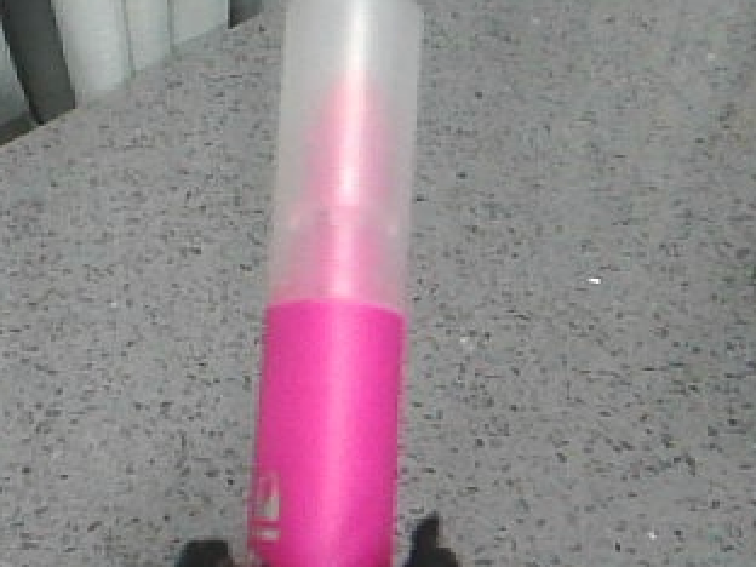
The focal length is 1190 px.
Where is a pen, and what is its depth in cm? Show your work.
Pixel: (325, 464)
Edge pixels: (256, 447), (398, 455)
Size in pixels = √((398 - 256)² + (455 - 447)²) = 142 px
Real size ≈ 1.4 cm
Distance from the camera = focal length · real size / size in pixels = 1190 · 1.4 / 142 = 11.7 cm
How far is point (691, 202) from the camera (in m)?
0.375
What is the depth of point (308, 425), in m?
0.114
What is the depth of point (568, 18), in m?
0.462
